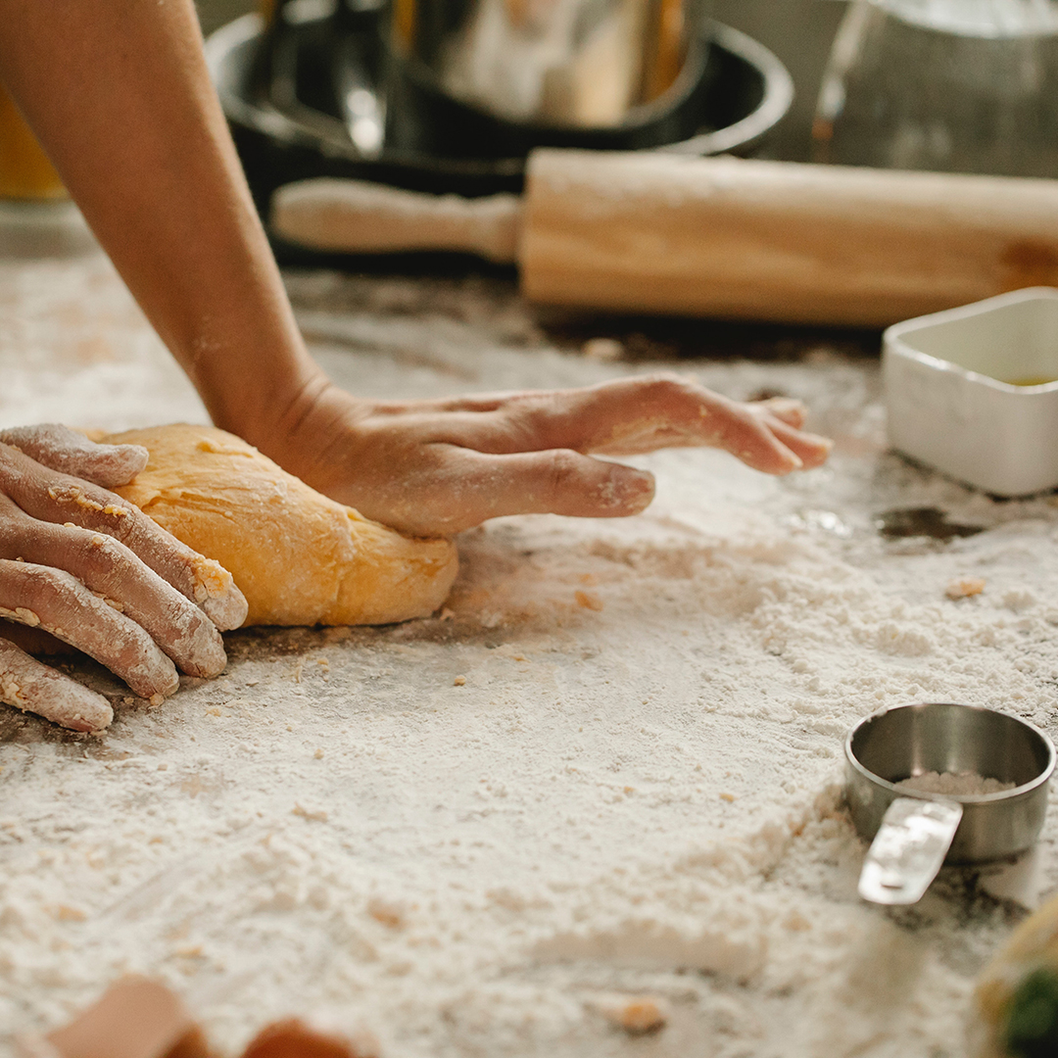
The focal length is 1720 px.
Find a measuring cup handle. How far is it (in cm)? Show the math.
Position in the image: (908, 849)
Opposite edges: (872, 902), (941, 801)
Size in the image = √((941 − 872)² + (902 − 801)²) = 122 px
Physical size ≈ 3.5 cm
Distance from the camera = focal length × physical size ÷ size in the image = 1720 × 3.5 ÷ 122 = 49.3 cm
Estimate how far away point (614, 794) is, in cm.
55.1
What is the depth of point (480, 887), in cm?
51.1
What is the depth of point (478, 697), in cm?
60.4
